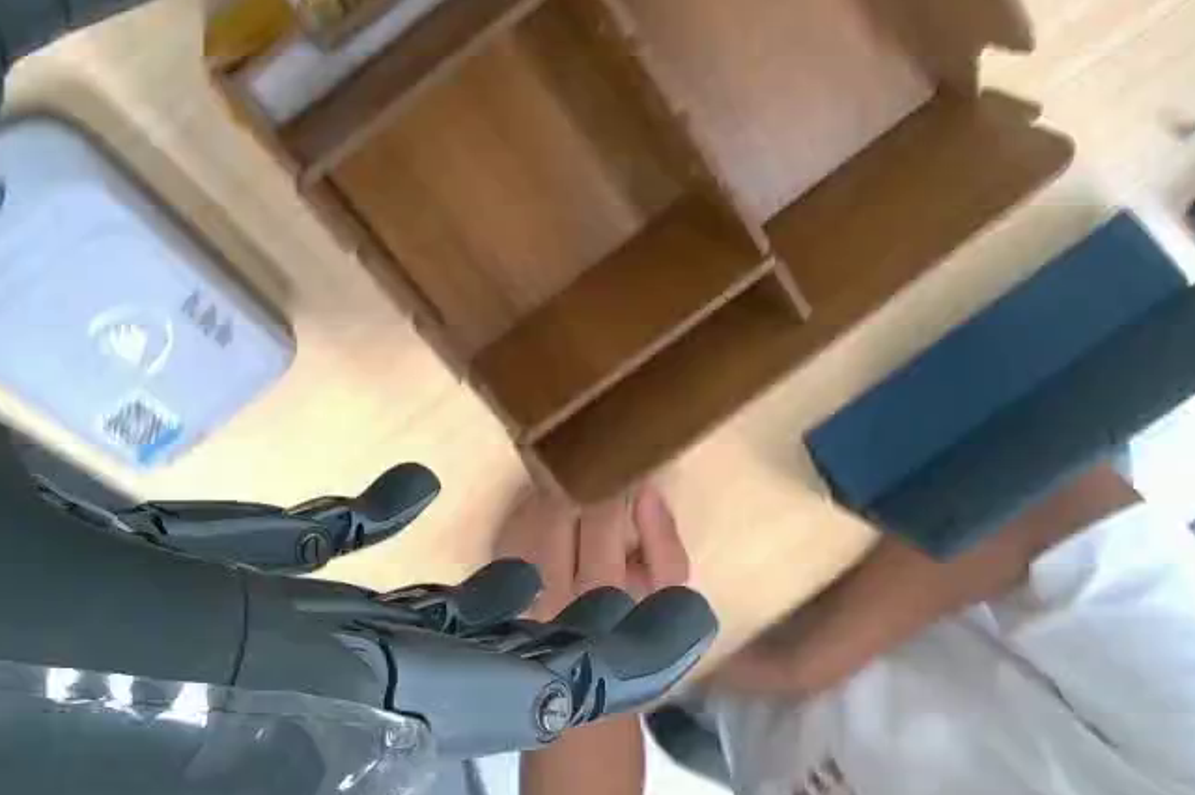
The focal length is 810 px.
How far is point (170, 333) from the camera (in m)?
0.294
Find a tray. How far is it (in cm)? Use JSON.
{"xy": [646, 217], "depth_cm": 31.9}
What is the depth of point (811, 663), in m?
0.643
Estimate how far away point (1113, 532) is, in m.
0.547
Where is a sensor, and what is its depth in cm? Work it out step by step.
Position in the image: (105, 338)
Edges: (5, 390), (171, 218)
Size in pixels = sqrt((171 - 5)^2 + (390 - 218)^2) = 239 px
Actual size: about 8.3 cm
Depth = focal length * actual size / size in pixels = 810 * 8.3 / 239 = 28.1 cm
